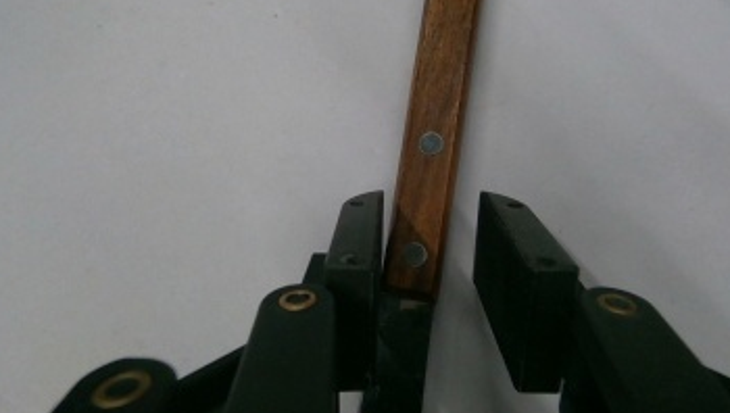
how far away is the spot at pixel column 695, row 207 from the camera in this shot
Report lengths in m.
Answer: 0.106 m
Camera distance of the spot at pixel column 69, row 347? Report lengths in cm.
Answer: 11.7 cm
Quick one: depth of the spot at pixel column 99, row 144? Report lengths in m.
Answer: 0.134 m
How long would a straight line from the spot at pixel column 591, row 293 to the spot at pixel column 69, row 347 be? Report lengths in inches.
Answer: 4.8 in
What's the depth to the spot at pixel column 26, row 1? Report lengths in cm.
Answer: 15.5 cm
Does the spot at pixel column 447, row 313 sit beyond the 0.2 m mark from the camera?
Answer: no
